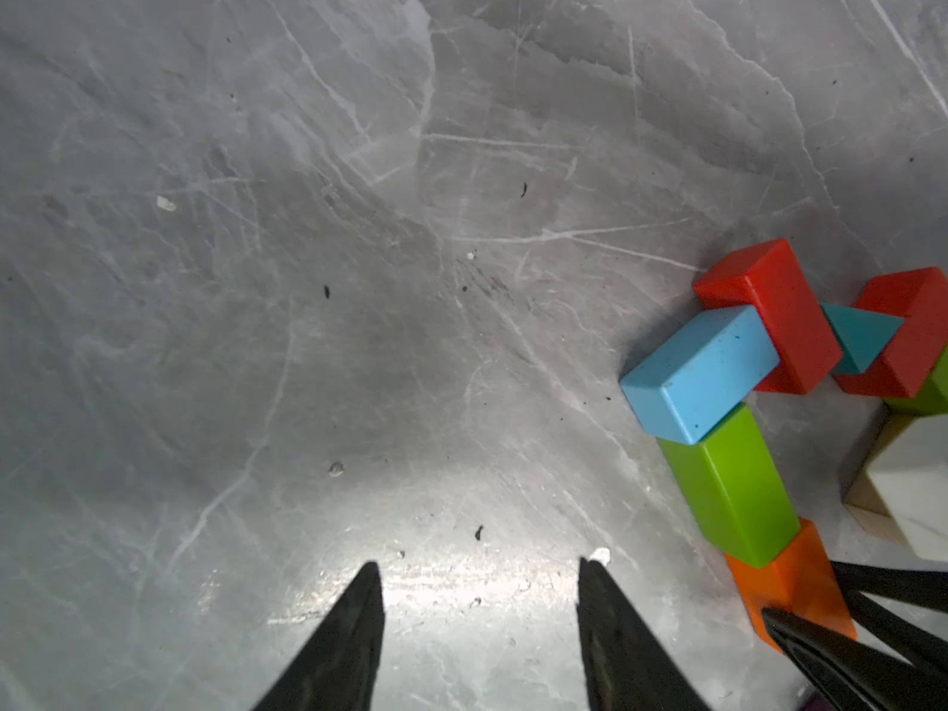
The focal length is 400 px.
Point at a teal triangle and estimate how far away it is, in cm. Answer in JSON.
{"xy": [865, 330], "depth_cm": 18.6}
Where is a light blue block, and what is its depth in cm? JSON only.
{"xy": [709, 364], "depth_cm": 16.3}
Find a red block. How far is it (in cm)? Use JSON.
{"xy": [757, 277], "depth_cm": 16.9}
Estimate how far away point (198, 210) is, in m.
0.139
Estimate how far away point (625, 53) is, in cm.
18.6
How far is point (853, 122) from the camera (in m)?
0.227
